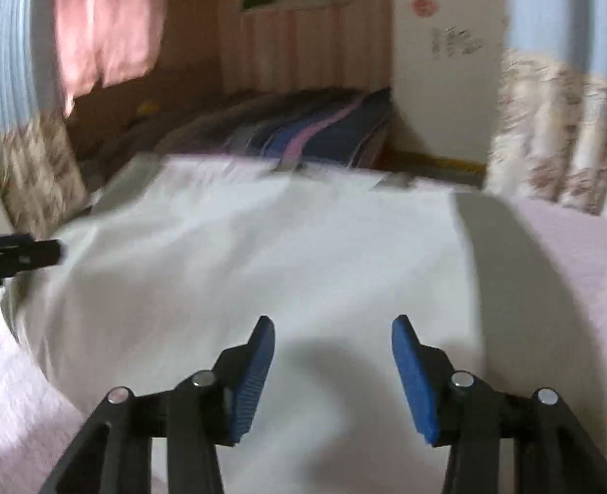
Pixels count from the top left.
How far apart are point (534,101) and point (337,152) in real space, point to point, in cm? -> Close to 99.8 cm.
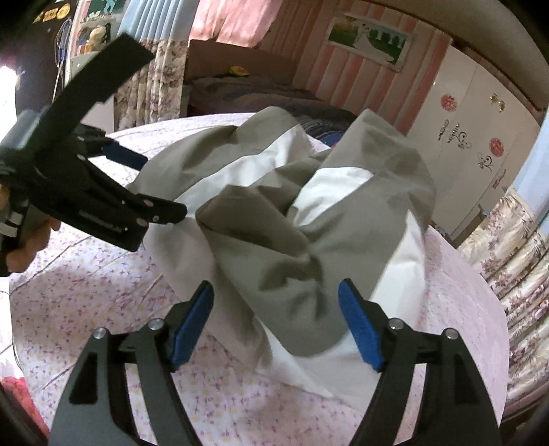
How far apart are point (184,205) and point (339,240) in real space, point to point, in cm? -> Close to 12.6 cm.
